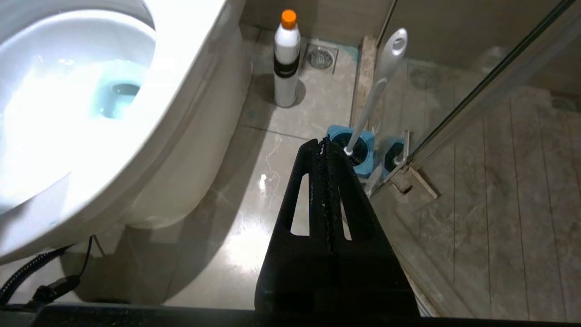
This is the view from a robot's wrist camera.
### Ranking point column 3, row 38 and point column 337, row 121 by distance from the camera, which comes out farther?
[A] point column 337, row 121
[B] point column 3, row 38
[A] point column 337, row 121

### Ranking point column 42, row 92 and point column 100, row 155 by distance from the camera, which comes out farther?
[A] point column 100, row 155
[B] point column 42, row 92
[B] point column 42, row 92

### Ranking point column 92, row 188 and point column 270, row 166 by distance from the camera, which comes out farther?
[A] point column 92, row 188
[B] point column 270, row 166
[B] point column 270, row 166

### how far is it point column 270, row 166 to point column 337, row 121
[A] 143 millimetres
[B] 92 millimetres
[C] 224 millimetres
[C] 224 millimetres

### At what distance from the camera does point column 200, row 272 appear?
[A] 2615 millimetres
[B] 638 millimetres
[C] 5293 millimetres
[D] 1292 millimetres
[B] 638 millimetres

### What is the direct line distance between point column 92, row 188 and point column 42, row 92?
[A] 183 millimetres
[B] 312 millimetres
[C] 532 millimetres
[B] 312 millimetres

